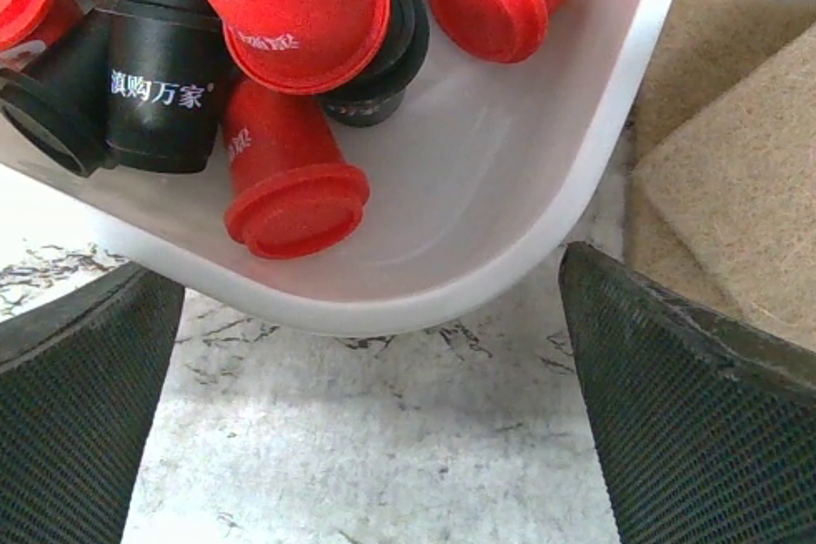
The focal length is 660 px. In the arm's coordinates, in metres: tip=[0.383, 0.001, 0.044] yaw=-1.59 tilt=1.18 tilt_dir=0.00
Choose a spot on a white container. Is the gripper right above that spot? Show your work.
White container: pixel (487, 165)
Spot straight below the gripper: (363, 282)
Gap right in the picture ≈ 0.034 m
Gap up in the picture ≈ 0.032 m
Picture right, in the arm's axes = (cos(yaw), sin(yaw)) = (cos(-1.59), sin(-1.59)) = (-0.019, -1.000)
Picture up, in the arm's axes = (-sin(yaw), cos(yaw)) = (1.000, -0.019)
Move = gap right * picture right + gap up * picture up = 0.034 * (-0.019, -1.000) + 0.032 * (1.000, -0.019) = (0.031, -0.035) m
New position = tip + move = (0.383, 0.001) + (0.031, -0.035) = (0.414, -0.034) m
Length of the move = sqrt(0.031^2 + (-0.035)^2) = 0.047 m
Lined up (within 0.02 m)? 0.047 >= 0.02, so no
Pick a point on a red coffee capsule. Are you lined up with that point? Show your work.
Red coffee capsule: pixel (302, 198)
Spot straight below the gripper: (363, 282)
Gap right in the picture ≈ -0.012 m
Gap up in the picture ≈ 0.015 m
Picture right, in the arm's axes = (cos(yaw), sin(yaw)) = (cos(-1.59), sin(-1.59)) = (-0.019, -1.000)
Picture up, in the arm's axes = (-sin(yaw), cos(yaw)) = (1.000, -0.019)
Move = gap right * picture right + gap up * picture up = -0.012 * (-0.019, -1.000) + 0.015 * (1.000, -0.019) = (0.015, 0.012) m
New position = tip + move = (0.383, 0.001) + (0.015, 0.012) = (0.398, 0.013) m
Length of the move = sqrt(0.015^2 + 0.012^2) = 0.019 m
Lined up (within 0.02 m)? 0.019 < 0.02, so yes
